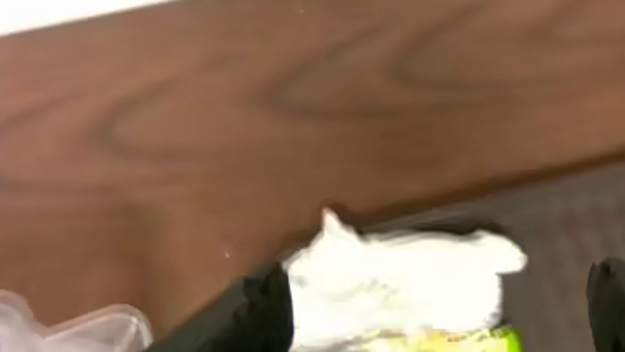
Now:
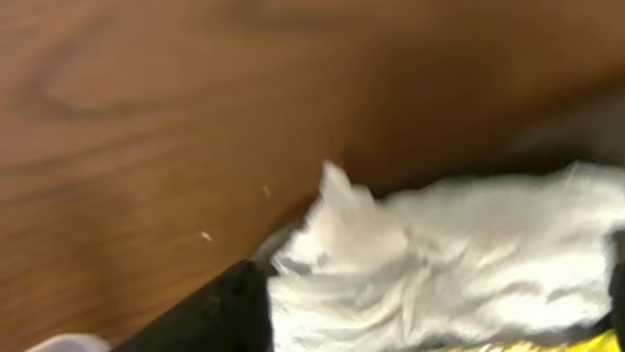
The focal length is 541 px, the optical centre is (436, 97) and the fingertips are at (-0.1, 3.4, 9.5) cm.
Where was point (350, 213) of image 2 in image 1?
[341, 241]
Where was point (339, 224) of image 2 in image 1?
[333, 248]
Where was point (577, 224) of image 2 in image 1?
[480, 266]
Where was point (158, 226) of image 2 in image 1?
[188, 242]
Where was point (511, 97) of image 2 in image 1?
[447, 182]
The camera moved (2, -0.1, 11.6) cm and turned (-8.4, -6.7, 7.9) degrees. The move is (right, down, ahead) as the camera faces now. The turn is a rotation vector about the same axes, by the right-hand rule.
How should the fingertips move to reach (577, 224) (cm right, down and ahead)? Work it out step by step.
In image 1: (480, 266)
Lens distortion: small
With the camera's turn undone = (480, 266) rotated by (8.4, 6.7, -7.9) degrees = (559, 173)
Parallax in y = 173 − 224 = -51 px
Pixels from centre = 173 − 97 = 76 px
Depth = (focal length × move down − pixels from centre × move ahead) ÷ parallax = (541 × (-0.1) − 76 × 11.6) ÷ (-51) = (-54.1 − 881.6) ÷ (-51) = -935.7 ÷ (-51) = 18.3 cm
Right of the camera = (x − centre x) × depth ÷ focal length = (577 − 436) × 18.3 ÷ 541 = 4.8 cm
Down from the camera = (y − centre y) × depth ÷ focal length = (224 − 97) × 18.3 ÷ 541 = 4.3 cm
Offset = (right, down, depth) − fingertips = (4.8, 4.3, 18.3) − (-0.1, 3.4, 9.5) = (4.9, 0.9, 8.8) cm
If I closed now, would that point be between the fingertips? no
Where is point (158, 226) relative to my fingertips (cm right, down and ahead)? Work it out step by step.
In image 1: (188, 242)
Lens distortion: small
With the camera's turn undone = (188, 242) rotated by (8.4, 6.7, -7.9) degrees = (282, 181)
Parallax in x = 282 − 158 = 124 px
Pixels from centre = 282 − 436 = -154 px
Depth = (focal length × move right − pixels from centre × move ahead) ÷ parallax = (541 × 2 − (-154) × 11.6) ÷ 124 = (1082 − (-1786.4)) ÷ 124 = 2868.4 ÷ 124 = 23.1 cm
Right of the camera ≈ -12.0 cm
Down from the camera ≈ 5.6 cm
Offset = (right, down, depth) − fingertips = (-12.0, 5.6, 23.1) − (-0.1, 3.4, 9.5) = (-11.9, 2.2, 13.6) cm
If I closed now, would that point be between the fingertips? no
